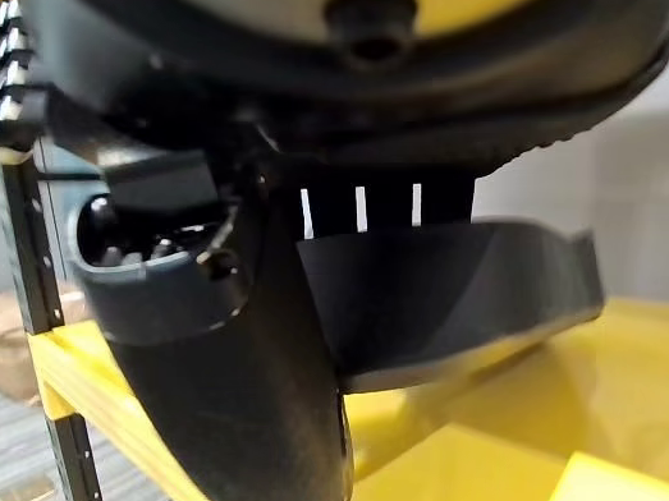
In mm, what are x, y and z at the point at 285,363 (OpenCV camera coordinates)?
(-9, 22, 74)

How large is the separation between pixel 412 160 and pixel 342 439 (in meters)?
0.067

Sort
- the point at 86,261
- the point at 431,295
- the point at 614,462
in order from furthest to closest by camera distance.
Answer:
the point at 614,462 > the point at 431,295 > the point at 86,261

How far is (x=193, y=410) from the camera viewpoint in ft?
0.232

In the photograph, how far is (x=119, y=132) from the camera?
68 mm

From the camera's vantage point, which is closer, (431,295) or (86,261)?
(86,261)

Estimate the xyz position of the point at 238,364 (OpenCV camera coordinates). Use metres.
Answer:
(-0.017, 0.021, 0.069)

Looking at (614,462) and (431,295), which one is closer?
(431,295)

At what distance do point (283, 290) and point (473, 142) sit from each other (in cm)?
4.7

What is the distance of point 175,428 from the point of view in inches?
2.90

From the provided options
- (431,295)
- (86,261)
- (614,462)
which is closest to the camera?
(86,261)

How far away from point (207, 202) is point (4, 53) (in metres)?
0.214

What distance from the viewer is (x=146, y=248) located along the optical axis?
6.7 centimetres

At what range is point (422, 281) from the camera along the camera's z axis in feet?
0.316

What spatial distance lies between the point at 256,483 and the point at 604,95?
0.100m

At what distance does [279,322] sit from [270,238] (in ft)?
0.053

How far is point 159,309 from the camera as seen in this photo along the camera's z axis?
0.064 m

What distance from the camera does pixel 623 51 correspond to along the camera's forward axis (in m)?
0.058

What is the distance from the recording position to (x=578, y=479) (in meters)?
0.152

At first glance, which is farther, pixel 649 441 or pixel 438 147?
pixel 649 441

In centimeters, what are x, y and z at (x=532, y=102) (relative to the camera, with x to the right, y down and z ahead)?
(3.2, -2.4, 6.3)

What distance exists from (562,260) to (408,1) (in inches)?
3.87

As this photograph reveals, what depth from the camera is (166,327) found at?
6.5 centimetres
